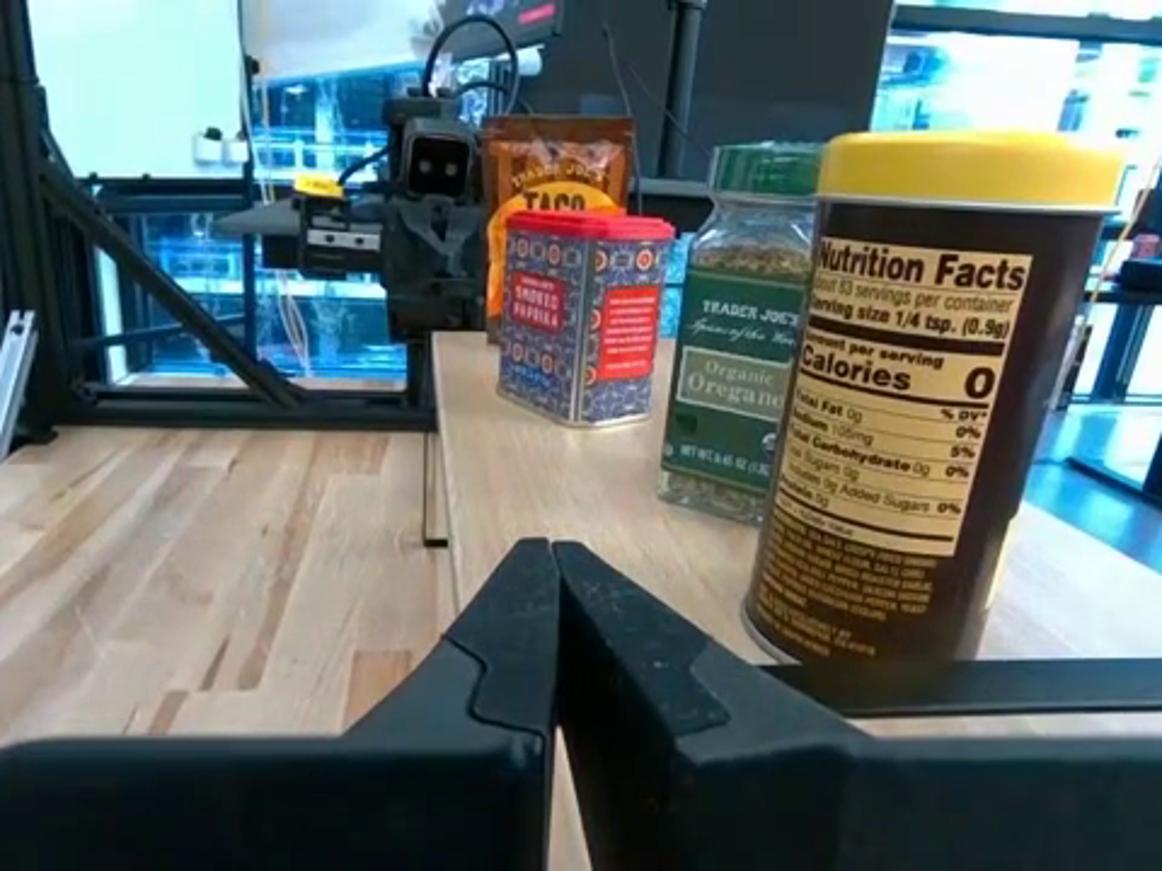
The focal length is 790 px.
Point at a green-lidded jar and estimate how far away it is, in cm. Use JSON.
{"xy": [746, 274], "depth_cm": 22.1}
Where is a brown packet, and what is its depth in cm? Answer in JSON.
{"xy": [558, 156], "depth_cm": 39.6}
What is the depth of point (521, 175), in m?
0.403
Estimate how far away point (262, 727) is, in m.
0.357
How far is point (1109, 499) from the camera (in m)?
2.936
